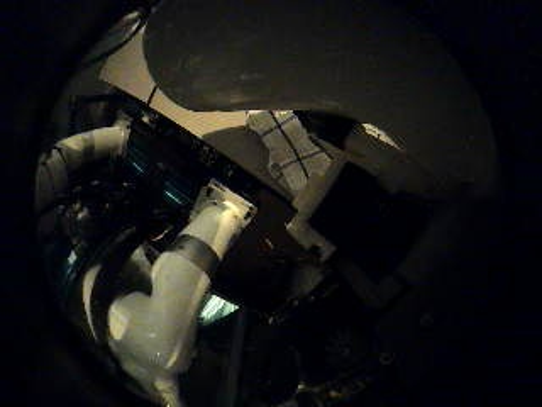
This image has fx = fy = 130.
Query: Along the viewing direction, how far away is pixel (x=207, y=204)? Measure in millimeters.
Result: Approximately 289 millimeters.
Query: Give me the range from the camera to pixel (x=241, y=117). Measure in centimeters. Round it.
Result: Approximately 19 centimeters.
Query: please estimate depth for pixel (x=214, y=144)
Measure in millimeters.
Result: Approximately 206 millimeters.
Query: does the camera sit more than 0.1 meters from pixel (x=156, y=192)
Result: Yes.
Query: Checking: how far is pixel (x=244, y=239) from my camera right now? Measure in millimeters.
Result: Approximately 1478 millimeters.
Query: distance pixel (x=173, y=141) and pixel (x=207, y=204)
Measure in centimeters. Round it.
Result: Approximately 19 centimeters.
